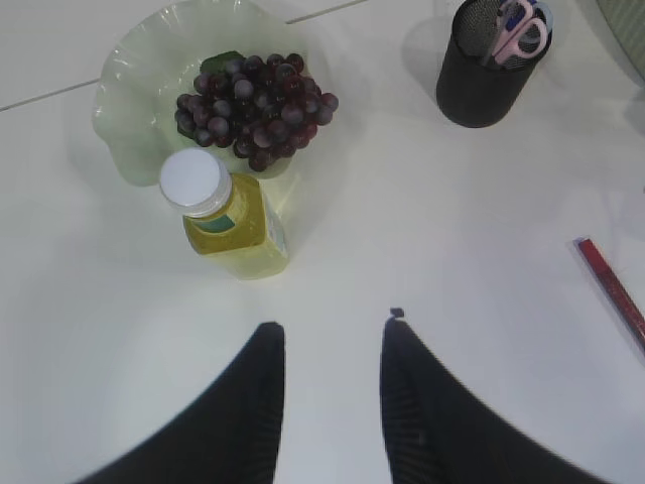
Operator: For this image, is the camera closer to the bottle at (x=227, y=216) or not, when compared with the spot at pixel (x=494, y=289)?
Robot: yes
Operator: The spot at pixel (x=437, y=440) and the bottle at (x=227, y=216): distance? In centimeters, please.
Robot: 27.5 centimeters
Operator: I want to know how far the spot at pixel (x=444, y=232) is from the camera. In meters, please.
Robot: 0.483 meters
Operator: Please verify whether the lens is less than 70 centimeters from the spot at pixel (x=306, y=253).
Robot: yes
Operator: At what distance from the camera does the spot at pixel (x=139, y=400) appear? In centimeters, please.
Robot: 46.5 centimeters
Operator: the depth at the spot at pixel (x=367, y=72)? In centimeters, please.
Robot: 54.1 centimeters
